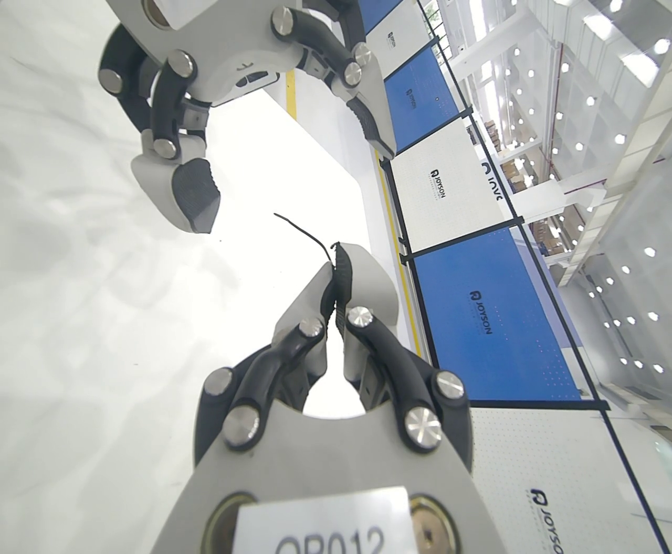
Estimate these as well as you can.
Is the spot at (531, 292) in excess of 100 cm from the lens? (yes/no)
Yes.

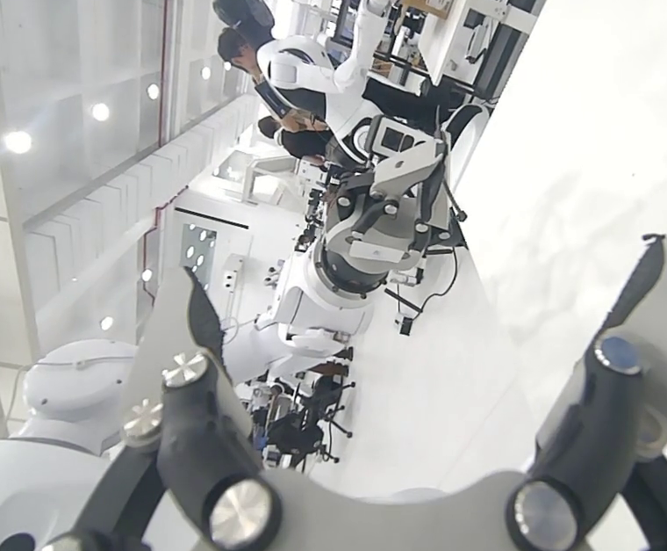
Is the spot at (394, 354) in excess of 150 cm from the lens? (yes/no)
Yes.

